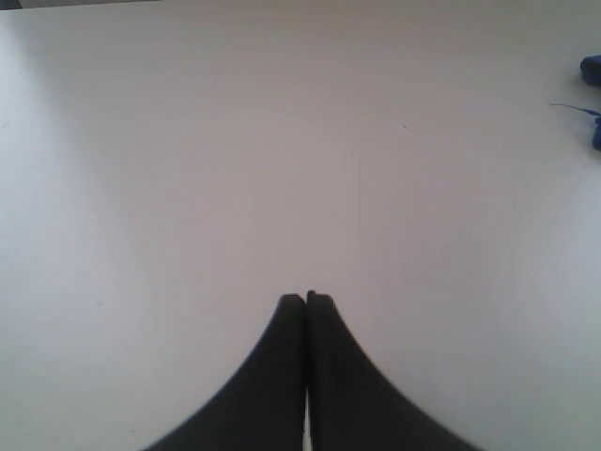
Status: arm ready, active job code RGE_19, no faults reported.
- What's the camera's distance to the spot located at (592, 69), in centimetres?
- I'd say 44.4 centimetres.
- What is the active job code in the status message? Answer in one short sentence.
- The active job code is RGE_19.
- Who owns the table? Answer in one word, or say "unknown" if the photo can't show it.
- unknown
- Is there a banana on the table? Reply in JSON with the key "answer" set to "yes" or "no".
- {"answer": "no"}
- How far would I have to move to get from pixel (370, 134) to the spot located at (592, 69) in a straight line, in centimetres?
- I get 23.0 centimetres.
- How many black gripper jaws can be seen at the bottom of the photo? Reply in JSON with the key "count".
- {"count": 2}
